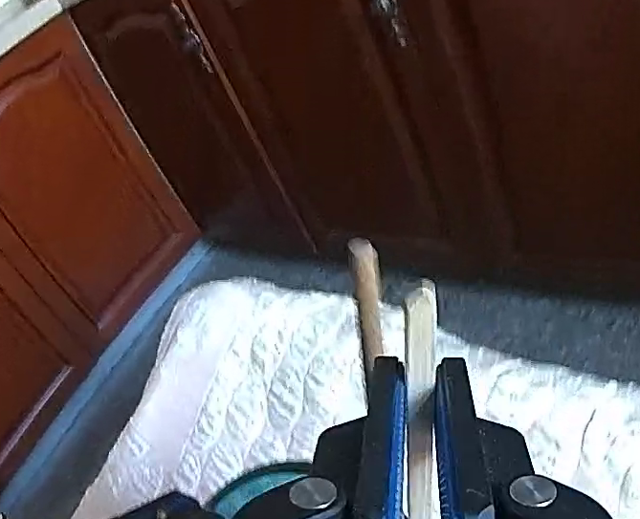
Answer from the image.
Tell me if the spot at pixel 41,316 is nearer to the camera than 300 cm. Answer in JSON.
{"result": true}

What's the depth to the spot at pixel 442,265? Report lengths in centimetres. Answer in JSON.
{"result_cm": 108.0}

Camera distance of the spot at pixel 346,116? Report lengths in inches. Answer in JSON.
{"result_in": 36.4}

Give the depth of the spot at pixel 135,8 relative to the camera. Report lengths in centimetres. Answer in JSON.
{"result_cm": 99.1}

